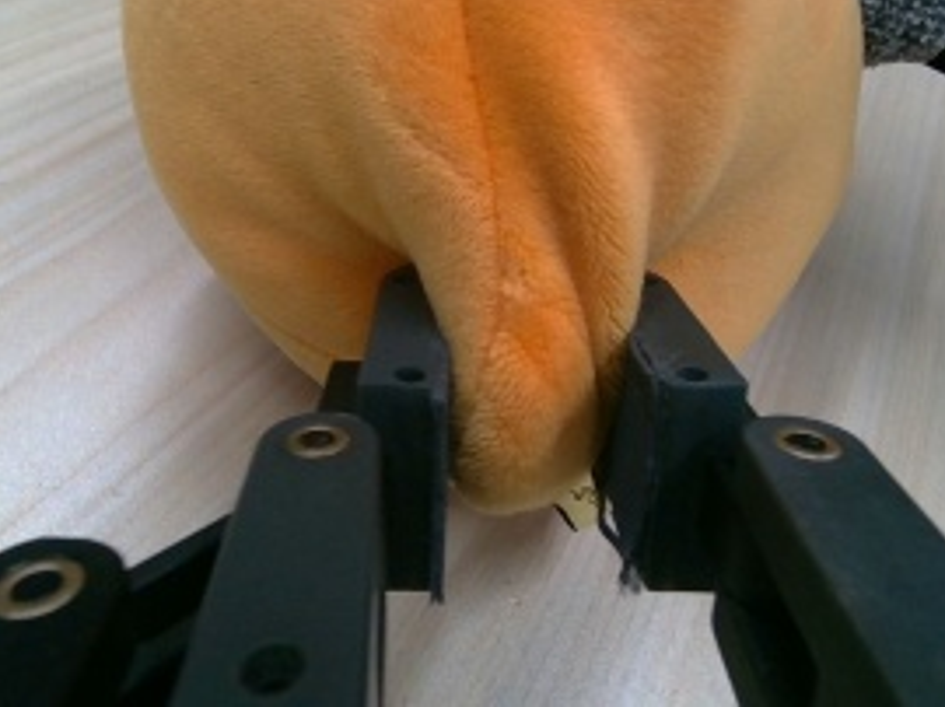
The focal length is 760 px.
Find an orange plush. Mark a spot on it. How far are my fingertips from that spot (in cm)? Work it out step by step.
Where the fingertips would meet: pixel (519, 337), depth ≈ 11.4 cm
Orange plush: pixel (502, 131), depth ≈ 7.5 cm
Ahead = object depth − fingertip depth = 7.5 − 11.4 = -3.9 cm
Right of the fingertips ≈ -0.5 cm
Down from the fingertips ≈ -2.3 cm
Total distance = √(ahead² + right² + down²) = √((-3.9)² + (-0.5)² + (-2.3)²) = 4.6 cm
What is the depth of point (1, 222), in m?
0.154
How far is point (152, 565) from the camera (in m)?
0.066
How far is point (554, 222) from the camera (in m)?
0.078
